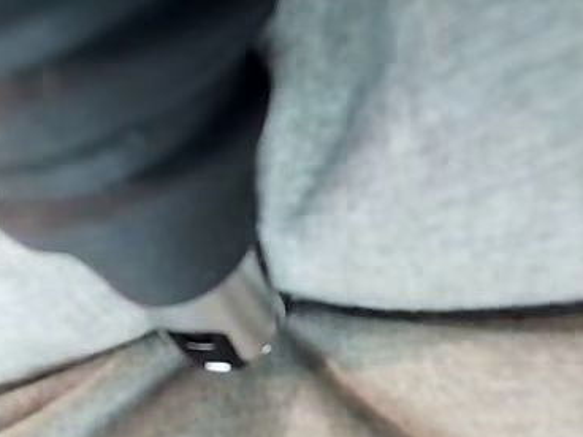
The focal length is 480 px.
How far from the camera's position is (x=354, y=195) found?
7.2 cm

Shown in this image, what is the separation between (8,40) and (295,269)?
6.0 cm

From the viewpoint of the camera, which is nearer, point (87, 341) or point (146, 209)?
point (146, 209)

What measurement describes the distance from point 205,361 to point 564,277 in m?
0.057

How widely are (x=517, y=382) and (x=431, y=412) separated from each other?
0.013 meters

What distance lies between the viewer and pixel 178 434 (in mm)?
81

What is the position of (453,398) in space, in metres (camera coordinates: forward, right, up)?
(0.075, 0.025, -0.028)

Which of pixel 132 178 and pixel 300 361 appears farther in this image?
pixel 300 361

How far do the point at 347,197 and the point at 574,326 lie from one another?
0.042 m

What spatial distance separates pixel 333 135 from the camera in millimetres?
70

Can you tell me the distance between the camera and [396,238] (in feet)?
0.245

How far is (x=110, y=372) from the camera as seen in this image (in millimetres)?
83

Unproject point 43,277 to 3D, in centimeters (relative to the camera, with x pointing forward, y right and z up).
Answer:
(7.1, -3.9, -0.9)

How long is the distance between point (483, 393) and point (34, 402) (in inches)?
3.07

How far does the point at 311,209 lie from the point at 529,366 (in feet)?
0.135

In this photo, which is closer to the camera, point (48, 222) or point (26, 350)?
point (48, 222)

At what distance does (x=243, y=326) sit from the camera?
84 millimetres

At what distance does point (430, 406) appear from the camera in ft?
0.248

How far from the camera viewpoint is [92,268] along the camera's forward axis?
66mm

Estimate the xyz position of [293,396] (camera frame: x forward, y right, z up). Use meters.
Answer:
(0.086, 0.000, -0.033)

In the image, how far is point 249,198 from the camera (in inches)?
2.67
